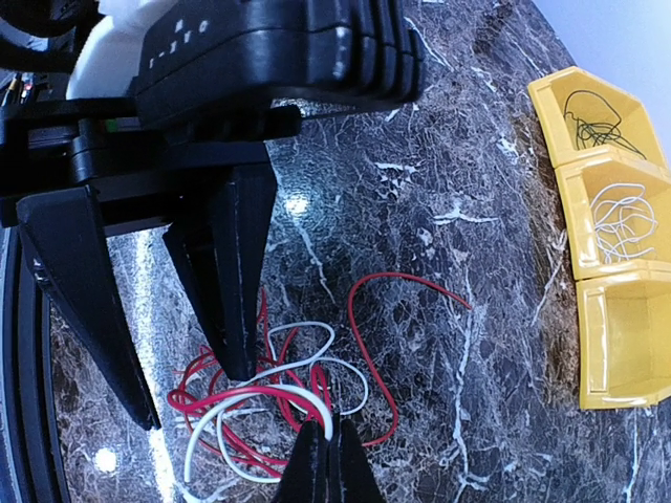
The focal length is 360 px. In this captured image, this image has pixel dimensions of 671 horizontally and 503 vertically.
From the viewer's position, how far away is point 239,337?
123 mm

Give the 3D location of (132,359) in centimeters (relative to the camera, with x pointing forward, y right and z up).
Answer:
(9.0, -5.6, -3.1)

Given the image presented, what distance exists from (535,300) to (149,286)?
34.1 cm

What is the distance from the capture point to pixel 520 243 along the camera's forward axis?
12.41 inches

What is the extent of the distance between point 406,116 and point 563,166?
173mm

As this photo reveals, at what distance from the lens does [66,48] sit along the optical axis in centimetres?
8.7

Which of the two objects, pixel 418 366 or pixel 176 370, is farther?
pixel 418 366

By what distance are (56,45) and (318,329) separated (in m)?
0.241

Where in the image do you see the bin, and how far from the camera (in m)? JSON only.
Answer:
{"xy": [587, 304], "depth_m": 0.265}

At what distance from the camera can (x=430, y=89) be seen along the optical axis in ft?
1.175

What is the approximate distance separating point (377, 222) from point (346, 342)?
10.3 centimetres

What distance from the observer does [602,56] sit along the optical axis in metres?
0.409

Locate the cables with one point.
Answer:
[268, 391]

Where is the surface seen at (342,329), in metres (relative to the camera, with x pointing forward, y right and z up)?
(0.270, 0.013, -0.059)

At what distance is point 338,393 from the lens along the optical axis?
25.5 cm

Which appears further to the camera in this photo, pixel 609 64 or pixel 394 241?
pixel 609 64

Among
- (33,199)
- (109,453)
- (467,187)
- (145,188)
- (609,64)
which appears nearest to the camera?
(33,199)

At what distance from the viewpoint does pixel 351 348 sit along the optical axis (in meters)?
0.267

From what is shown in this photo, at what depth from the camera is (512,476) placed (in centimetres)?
24.7
